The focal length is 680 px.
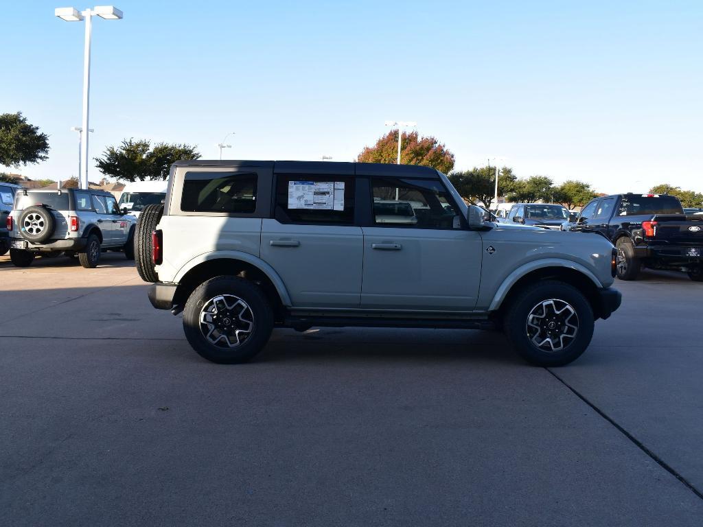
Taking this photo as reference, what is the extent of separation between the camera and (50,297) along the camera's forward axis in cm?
1069

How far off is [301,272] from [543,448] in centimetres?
291

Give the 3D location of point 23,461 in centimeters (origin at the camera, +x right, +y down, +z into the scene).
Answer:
(-194, 117, 402)

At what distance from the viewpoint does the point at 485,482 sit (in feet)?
12.5

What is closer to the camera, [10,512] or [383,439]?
[10,512]

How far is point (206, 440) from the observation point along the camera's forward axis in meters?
4.41

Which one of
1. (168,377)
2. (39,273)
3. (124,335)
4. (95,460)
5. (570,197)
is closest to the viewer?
(95,460)

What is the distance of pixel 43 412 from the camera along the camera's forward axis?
492 centimetres

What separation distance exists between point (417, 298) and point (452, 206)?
0.94m

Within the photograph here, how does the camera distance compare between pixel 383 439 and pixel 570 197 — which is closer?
pixel 383 439

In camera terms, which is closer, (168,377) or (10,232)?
(168,377)

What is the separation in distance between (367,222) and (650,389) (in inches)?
114

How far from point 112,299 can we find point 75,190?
5.87 meters

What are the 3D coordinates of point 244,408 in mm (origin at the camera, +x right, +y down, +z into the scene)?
(-808, 1091, 5094)

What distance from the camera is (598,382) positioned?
602 centimetres

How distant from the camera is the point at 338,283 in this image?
6457mm

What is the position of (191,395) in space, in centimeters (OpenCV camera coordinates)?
(-128, 106, 543)

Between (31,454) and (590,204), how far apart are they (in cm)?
1593

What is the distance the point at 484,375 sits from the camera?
622 centimetres

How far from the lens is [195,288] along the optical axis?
6781 millimetres

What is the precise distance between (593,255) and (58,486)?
16.5ft

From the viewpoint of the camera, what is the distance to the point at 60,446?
4270 millimetres

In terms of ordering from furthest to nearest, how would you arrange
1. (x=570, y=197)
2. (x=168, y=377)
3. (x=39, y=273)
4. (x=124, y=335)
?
1. (x=570, y=197)
2. (x=39, y=273)
3. (x=124, y=335)
4. (x=168, y=377)
